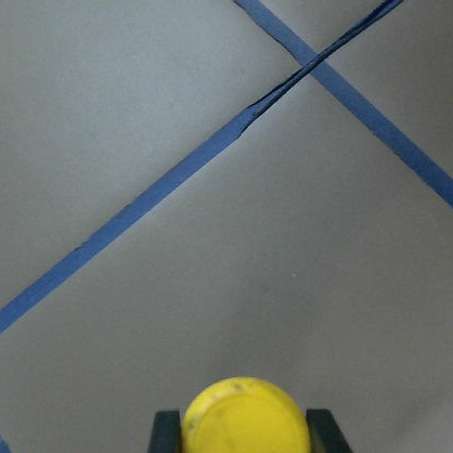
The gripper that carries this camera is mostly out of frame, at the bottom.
Query: To point my fingers straight at the yellow button, up or down in my image?
Result: Up.
Query: Depth of the yellow button from the viewer, in centimetres?
Result: 14.2cm.
